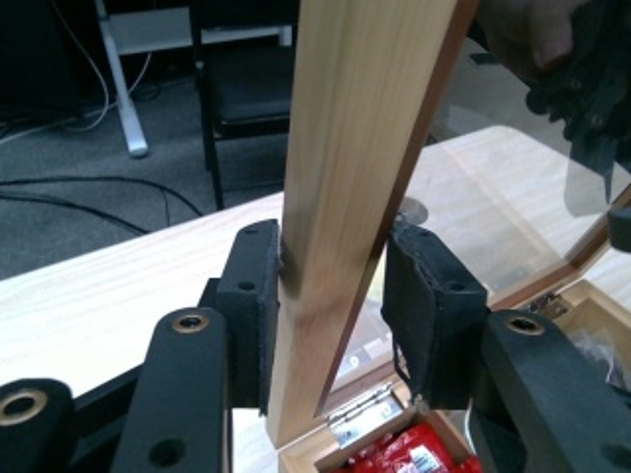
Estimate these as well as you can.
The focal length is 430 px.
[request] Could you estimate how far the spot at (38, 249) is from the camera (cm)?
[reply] 125 centimetres
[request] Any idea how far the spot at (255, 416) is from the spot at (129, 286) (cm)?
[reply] 16 centimetres
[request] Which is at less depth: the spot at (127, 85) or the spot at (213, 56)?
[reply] the spot at (213, 56)
